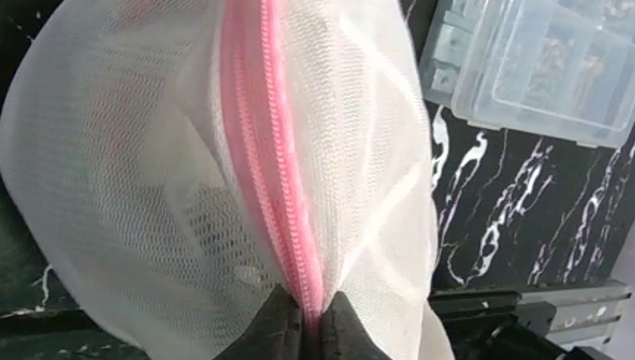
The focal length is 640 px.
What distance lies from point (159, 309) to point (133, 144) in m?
0.042

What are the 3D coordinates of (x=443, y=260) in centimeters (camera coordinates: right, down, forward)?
(8.6, 5.6, 43.2)

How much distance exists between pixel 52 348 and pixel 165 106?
160 millimetres

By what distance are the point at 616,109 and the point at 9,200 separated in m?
0.372

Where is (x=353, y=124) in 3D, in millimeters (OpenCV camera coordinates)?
(8, -12, 138)

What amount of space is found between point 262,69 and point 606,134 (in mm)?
366

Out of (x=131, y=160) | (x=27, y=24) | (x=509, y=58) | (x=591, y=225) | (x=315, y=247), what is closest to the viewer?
(x=315, y=247)

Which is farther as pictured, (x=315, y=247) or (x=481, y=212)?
(x=481, y=212)

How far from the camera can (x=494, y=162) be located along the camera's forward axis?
1.410 ft

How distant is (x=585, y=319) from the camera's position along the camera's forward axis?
65.6cm

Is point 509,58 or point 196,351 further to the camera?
point 509,58

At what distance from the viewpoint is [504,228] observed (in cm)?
47.4

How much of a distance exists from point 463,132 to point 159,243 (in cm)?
27.8

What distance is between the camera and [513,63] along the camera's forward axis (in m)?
0.331

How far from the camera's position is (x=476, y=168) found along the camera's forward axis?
419mm

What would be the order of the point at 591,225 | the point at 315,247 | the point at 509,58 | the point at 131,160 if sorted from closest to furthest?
the point at 315,247 < the point at 131,160 < the point at 509,58 < the point at 591,225

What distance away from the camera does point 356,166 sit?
5.43 inches

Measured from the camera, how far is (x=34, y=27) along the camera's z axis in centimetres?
21.2

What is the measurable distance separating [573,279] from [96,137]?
21.45 inches

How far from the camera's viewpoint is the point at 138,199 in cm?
15.4

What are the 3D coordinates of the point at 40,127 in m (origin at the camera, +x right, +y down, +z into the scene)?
(-0.078, -0.015, 0.181)

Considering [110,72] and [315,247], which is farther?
[110,72]

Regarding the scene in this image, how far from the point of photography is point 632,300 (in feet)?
2.293
